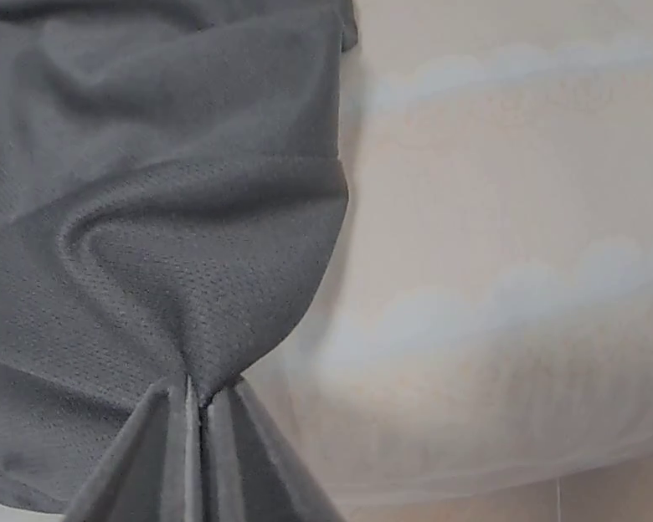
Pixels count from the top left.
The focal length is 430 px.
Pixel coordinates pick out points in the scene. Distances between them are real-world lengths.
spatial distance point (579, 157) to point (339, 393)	0.104 m
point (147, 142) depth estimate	0.137 m
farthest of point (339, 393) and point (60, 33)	Point (60, 33)
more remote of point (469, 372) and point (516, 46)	Point (516, 46)
